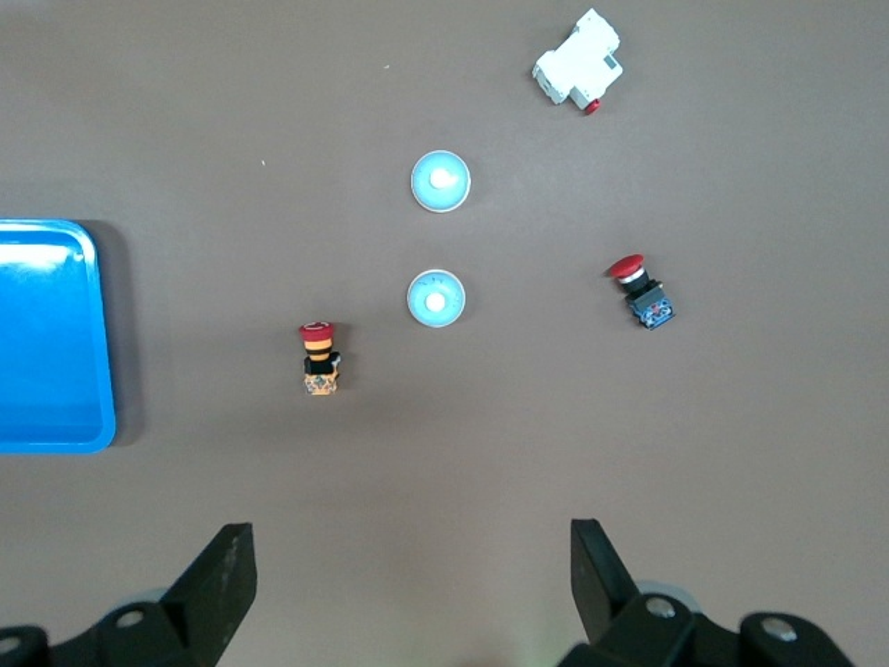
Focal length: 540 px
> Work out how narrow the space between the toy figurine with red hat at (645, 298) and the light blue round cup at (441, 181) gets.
17.4 cm.
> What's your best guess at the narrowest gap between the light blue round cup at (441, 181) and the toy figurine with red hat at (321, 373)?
16.2 cm.
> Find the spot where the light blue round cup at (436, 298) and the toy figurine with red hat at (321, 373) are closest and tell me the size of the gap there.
8.6 cm.
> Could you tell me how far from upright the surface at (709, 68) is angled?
90°.
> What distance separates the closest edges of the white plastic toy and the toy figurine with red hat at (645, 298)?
15.3 cm.
